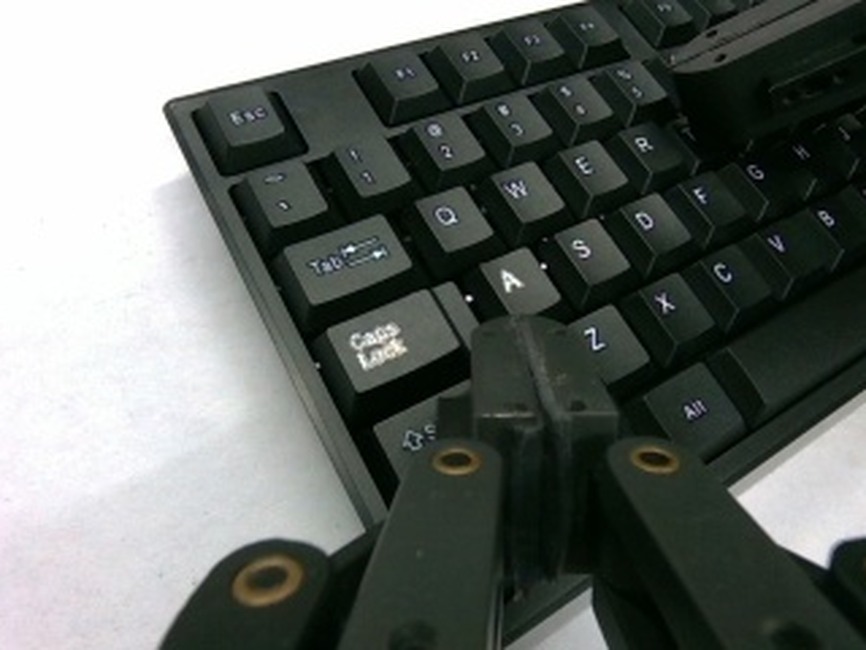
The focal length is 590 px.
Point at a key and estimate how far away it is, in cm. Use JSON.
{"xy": [388, 356], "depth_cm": 10.8}
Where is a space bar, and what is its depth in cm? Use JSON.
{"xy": [788, 356], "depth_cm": 12.6}
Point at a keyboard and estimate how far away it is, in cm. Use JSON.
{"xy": [456, 180], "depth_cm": 13.1}
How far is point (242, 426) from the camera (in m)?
0.116
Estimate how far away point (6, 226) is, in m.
0.127
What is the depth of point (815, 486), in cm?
13.3
